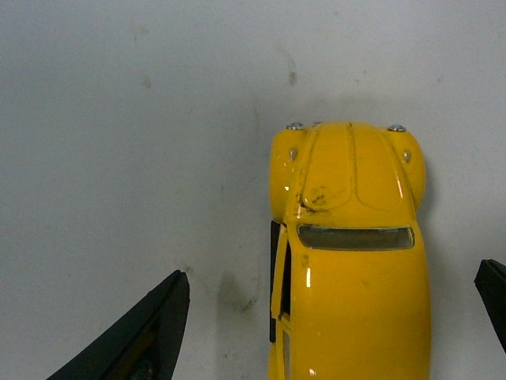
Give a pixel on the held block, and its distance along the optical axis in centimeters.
Not found.
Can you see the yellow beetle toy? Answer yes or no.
Yes.
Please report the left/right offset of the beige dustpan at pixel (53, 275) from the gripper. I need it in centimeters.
No beige dustpan in view.
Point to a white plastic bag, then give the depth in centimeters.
White plastic bag not found.
